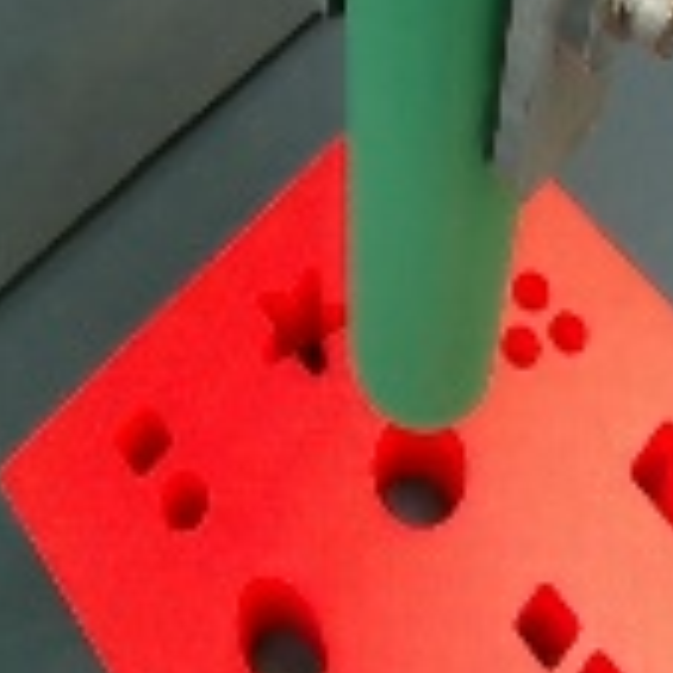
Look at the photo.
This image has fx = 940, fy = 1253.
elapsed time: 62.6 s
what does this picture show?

it shows a green cylindrical peg held above a red board with variously shaped holes in it.

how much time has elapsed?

62.6 s have elapsed.

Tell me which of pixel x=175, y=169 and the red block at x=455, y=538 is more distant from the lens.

pixel x=175, y=169

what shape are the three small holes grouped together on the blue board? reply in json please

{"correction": "the board is red, not blue", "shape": "round"}

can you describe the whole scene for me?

a green rod with a rounded end is held over a flat red board that has holes of different shapes cut into it. the board sits on a dark grey surface, and part of a metallic gripper shows at the top right. the picture is a bit blurry.

